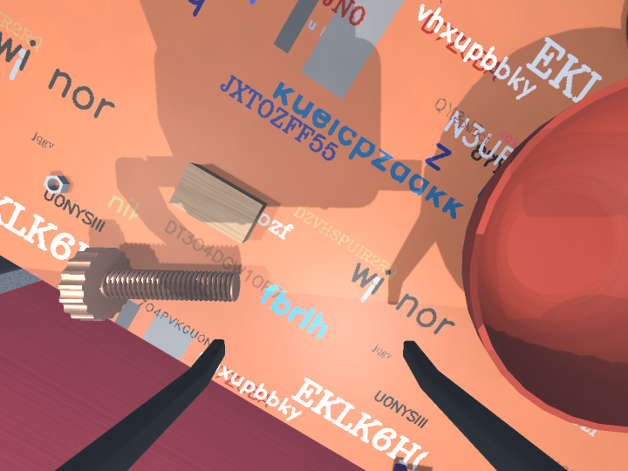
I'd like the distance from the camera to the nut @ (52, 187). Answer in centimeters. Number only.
16.8
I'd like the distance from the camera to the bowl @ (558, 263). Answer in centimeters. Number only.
16.7
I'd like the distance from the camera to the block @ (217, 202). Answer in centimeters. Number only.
15.6
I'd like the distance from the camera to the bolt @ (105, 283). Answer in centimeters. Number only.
15.1
